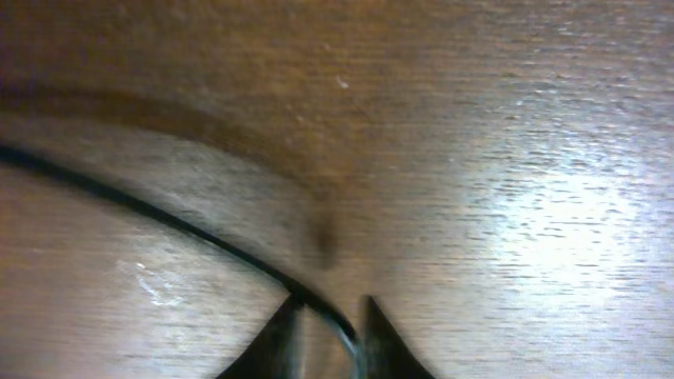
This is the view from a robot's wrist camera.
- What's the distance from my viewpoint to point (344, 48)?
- 70 millimeters
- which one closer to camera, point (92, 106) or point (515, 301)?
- point (92, 106)
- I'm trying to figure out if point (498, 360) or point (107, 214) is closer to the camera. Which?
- point (107, 214)
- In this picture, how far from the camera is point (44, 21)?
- 67 millimeters
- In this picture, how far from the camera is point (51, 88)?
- 75 millimeters
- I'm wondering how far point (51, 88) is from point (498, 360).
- 165 millimeters
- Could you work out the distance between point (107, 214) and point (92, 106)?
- 32 millimeters
